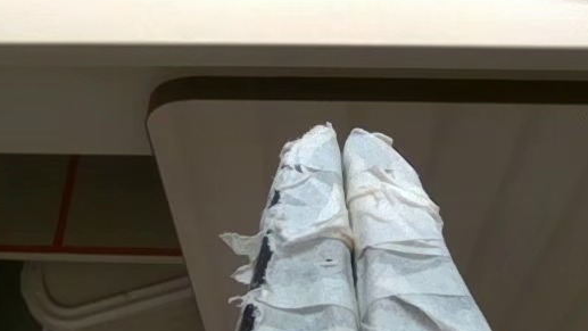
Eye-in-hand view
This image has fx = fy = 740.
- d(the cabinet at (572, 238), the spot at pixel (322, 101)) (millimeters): 209
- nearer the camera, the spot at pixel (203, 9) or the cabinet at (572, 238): spot at pixel (203, 9)
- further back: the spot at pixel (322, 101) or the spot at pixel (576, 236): spot at pixel (576, 236)
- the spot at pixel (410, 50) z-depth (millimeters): 338
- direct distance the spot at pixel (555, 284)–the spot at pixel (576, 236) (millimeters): 73
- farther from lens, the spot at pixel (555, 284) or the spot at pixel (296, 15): spot at pixel (555, 284)
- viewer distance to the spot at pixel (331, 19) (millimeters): 347
